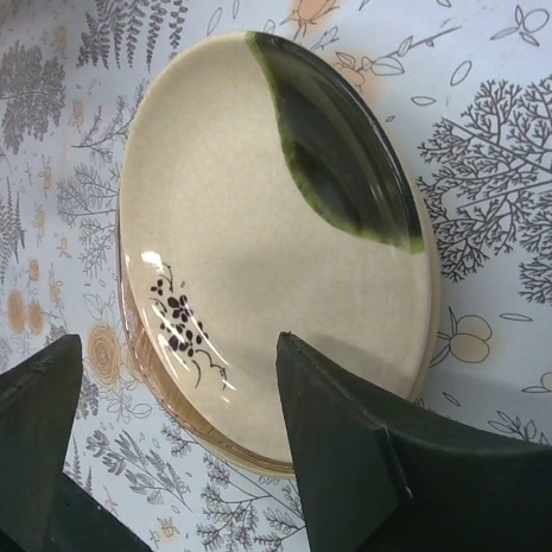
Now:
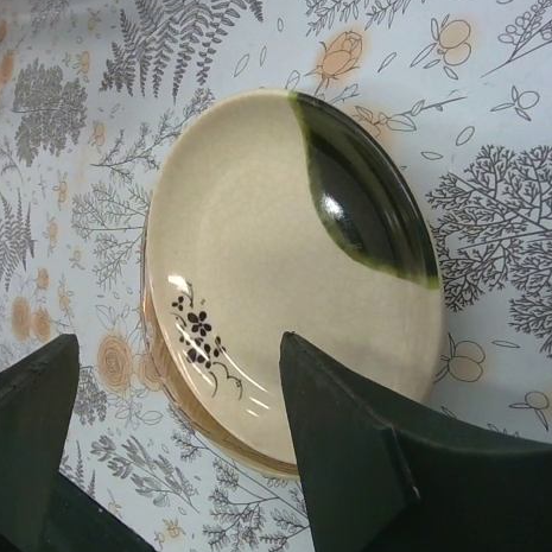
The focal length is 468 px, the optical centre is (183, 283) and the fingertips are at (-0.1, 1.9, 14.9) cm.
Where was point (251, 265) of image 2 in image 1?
[227, 241]
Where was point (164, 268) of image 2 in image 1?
[140, 250]
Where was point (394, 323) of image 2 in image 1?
[379, 297]
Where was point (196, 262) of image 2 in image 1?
[172, 242]
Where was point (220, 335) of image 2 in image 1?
[201, 320]
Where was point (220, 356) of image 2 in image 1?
[202, 343]
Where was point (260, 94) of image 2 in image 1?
[217, 40]
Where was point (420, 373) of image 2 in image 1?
[410, 355]
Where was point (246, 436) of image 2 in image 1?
[230, 430]
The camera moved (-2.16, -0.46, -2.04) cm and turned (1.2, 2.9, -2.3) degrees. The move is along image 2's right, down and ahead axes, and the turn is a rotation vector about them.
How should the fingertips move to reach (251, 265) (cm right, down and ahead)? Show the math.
Same point in image 1: (227, 241)
Lens distortion: small
With the camera's turn undone = (227, 241) rotated by (-1.2, -2.9, 2.3) degrees = (205, 252)
Disparity in x = 205 - 251 = -46 px
Pixels from centre = 205 - 183 = 22 px
Depth = (focal length · move right - pixels from centre · move ahead) / disparity = (468 · (-2.16) - 22 · (-2.04)) / (-46) = (-1010.88 - (-44.88)) / (-46) = -966 / (-46) = 21.0 cm
Right of the camera = (x - centre x) · depth / focal length = (251 - 183) · 21.0 / 468 = 3.1 cm
Down from the camera = (y - centre y) · depth / focal length = (265 - 283) · 21.0 / 468 = -0.8 cm
From the fingertips = (right, down, depth) - fingertips = (3.1, -0.8, 21.0) - (-0.1, 1.9, 14.9) = (3.2, -2.7, 6.1) cm
Would closing now pinch that exact spot? no
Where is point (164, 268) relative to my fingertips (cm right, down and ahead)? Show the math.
Same point in image 1: (140, 250)
Lens distortion: small
With the camera's turn undone = (140, 250) rotated by (-1.2, -2.9, 2.3) degrees = (117, 257)
Disparity in x = 117 - 164 = -47 px
Pixels from centre = 117 - 183 = -66 px
Depth = (focal length · move right - pixels from centre · move ahead) / disparity = (468 · (-2.16) - (-66) · (-2.04)) / (-47) = (-1010.88 - 134.64) / (-47) = -1145.52 / (-47) = 24.4 cm
Right of the camera = (x - centre x) · depth / focal length = (164 - 183) · 24.4 / 468 = -1.0 cm
Down from the camera = (y - centre y) · depth / focal length = (268 - 283) · 24.4 / 468 = -0.8 cm
From the fingertips = (right, down, depth) - fingertips = (-1.0, -0.8, 24.4) - (-0.1, 1.9, 14.9) = (-0.9, -2.7, 9.5) cm
Would closing now pinch that exact spot? no
